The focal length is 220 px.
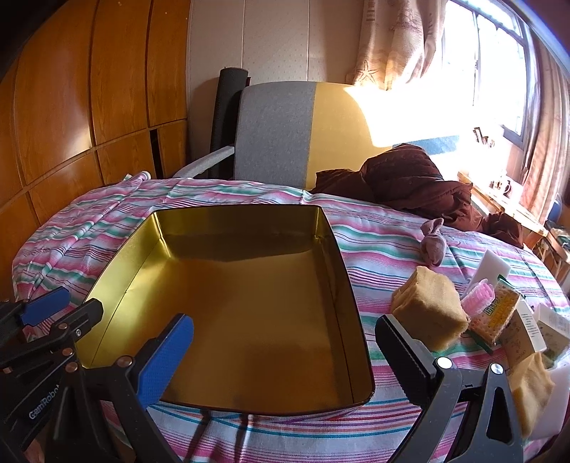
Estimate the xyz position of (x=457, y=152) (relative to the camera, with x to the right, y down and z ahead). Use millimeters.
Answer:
(840, -476, 732)

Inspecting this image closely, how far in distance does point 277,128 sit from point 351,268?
854mm

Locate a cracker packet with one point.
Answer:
(495, 313)

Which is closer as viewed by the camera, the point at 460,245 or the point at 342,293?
the point at 342,293

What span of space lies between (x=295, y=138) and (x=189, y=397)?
987 millimetres

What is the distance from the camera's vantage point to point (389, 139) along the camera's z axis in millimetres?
798

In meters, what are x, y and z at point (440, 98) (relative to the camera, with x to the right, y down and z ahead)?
(0.783, -0.763, 0.682)

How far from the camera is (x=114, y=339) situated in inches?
6.90

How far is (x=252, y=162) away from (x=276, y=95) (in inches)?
13.96

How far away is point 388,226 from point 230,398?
14.99 inches

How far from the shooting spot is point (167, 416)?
0.415 ft

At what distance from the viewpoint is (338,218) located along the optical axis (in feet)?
1.28

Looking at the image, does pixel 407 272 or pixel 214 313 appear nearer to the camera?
pixel 214 313

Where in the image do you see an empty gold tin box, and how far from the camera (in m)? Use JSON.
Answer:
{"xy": [249, 303], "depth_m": 0.232}

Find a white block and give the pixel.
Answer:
[491,265]

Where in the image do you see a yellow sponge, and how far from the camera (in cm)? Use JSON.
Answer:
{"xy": [431, 306], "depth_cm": 16.6}

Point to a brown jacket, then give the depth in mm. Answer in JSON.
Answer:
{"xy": [409, 181], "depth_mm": 405}

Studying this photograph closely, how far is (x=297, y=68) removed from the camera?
0.90m

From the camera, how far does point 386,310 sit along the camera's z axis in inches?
9.12

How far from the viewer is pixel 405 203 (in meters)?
0.42

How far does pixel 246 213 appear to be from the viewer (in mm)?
320
